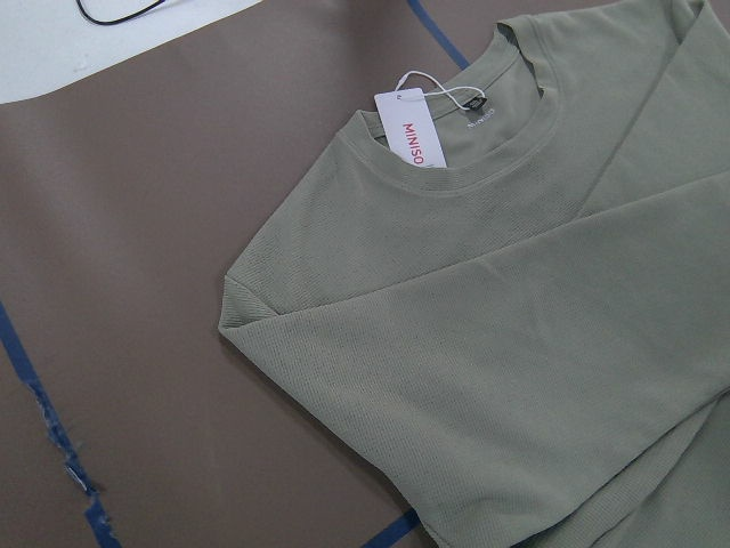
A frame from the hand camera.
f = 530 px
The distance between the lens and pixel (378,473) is 13.1in.
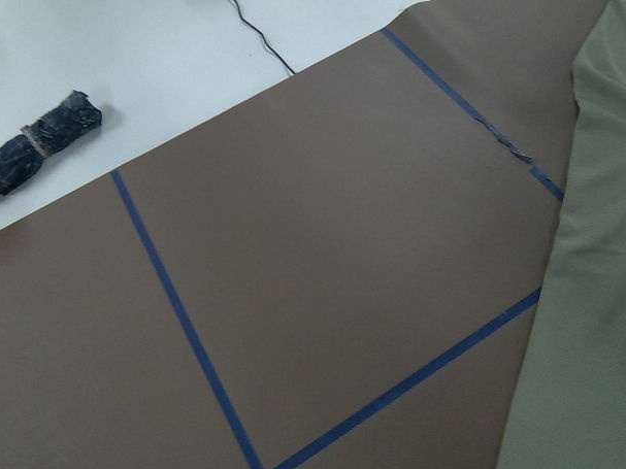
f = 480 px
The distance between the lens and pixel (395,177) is 21.3in.
